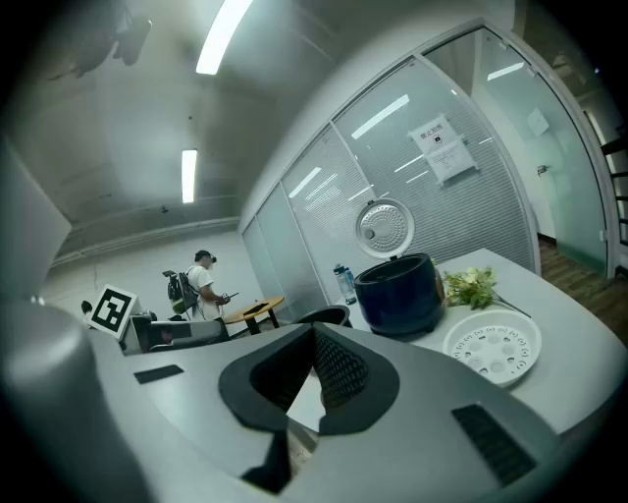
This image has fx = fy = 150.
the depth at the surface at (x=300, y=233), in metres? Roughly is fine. 2.02 m.
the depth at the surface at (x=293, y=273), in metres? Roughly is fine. 2.36 m.
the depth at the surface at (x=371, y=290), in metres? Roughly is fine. 0.41 m.
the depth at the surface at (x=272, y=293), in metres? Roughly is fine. 3.08 m.
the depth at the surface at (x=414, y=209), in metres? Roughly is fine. 1.03 m.
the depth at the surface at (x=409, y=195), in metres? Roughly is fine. 1.03 m.
